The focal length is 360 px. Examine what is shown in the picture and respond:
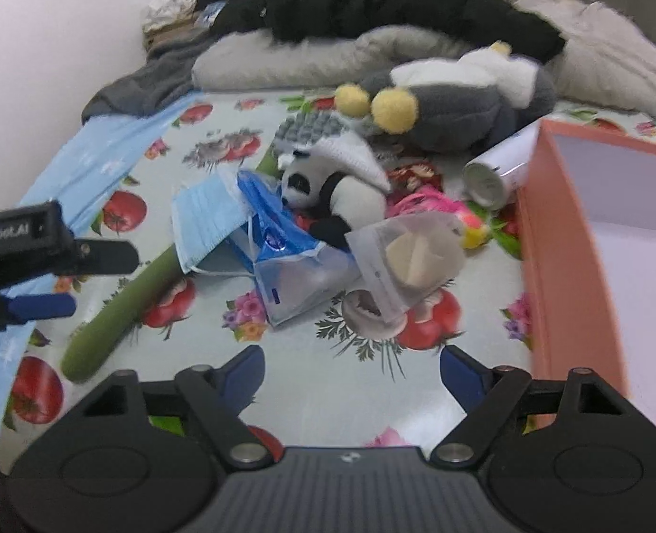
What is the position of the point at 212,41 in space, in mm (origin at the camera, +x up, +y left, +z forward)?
(617, 329, 793)

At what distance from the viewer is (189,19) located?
4.373 ft

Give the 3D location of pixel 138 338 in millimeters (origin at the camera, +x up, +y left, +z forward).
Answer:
(-71, 191, 313)

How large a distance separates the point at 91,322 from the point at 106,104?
2.368 ft

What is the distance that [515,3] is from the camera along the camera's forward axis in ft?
2.179

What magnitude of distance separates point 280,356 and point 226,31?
0.895 meters

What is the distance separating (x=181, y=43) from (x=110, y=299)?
2.830 ft

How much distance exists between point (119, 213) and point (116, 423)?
0.431m

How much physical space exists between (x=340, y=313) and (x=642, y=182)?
0.354m

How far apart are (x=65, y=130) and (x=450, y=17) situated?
4.862 feet

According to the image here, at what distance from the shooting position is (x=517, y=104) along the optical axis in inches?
14.84

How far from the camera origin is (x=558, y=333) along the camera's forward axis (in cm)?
20.4

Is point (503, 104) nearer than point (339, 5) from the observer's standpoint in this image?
Yes

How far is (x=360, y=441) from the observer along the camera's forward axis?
0.233 meters

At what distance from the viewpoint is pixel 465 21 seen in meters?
0.437

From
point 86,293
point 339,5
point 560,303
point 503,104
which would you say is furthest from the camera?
point 339,5

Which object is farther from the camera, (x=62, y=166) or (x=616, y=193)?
(x=62, y=166)

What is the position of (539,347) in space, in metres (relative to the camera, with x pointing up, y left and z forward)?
(-0.061, -0.160, 0.228)

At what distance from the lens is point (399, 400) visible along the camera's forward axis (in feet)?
0.817

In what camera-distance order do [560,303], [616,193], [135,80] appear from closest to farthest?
[560,303] → [616,193] → [135,80]

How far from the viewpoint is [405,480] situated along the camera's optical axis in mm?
52

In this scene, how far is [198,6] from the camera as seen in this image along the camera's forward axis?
1.346 metres
